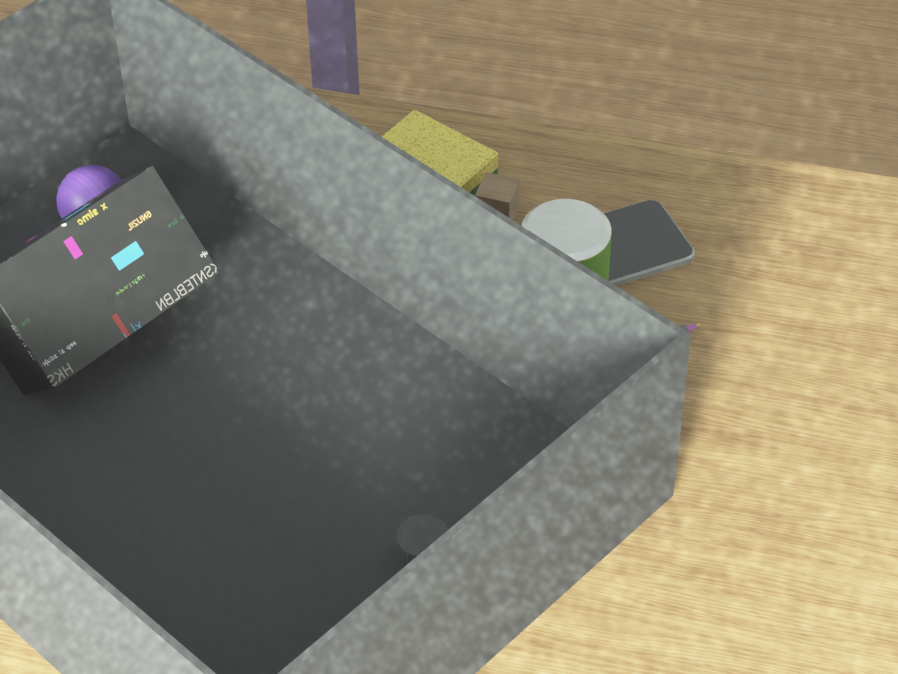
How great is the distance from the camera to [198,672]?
3.923ft

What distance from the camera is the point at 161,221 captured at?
1.566m

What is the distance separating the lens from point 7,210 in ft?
5.584

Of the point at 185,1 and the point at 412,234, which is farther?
the point at 185,1

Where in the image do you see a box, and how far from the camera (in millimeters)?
(96, 280), 1534 millimeters

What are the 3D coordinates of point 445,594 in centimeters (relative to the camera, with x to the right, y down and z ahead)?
(-0.2, 16.0, 129.3)

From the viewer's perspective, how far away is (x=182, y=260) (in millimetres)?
1572

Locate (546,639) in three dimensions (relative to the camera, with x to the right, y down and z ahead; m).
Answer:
(0.066, 0.205, 1.411)

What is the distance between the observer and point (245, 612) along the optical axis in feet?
4.672

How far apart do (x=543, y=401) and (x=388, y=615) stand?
0.334 meters

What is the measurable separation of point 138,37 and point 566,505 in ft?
1.890

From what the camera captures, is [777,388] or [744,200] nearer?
[777,388]

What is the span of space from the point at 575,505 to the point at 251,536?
0.805ft

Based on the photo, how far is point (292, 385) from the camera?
1.567 m

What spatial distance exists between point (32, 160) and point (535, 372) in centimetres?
47.6

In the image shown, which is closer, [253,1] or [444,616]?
[444,616]

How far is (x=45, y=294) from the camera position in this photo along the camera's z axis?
4.960 ft

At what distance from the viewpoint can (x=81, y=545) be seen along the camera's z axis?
1465 mm
